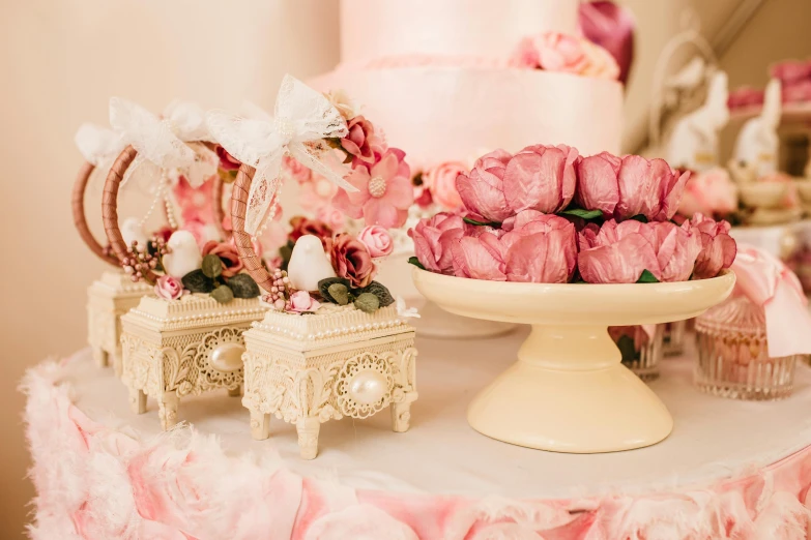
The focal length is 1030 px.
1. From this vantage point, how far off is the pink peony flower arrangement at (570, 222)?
approximately 23.6 inches
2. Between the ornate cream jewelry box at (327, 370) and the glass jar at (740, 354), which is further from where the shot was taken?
the glass jar
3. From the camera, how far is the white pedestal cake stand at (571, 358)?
approximately 25.7 inches
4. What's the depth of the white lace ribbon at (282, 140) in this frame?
approximately 23.7 inches
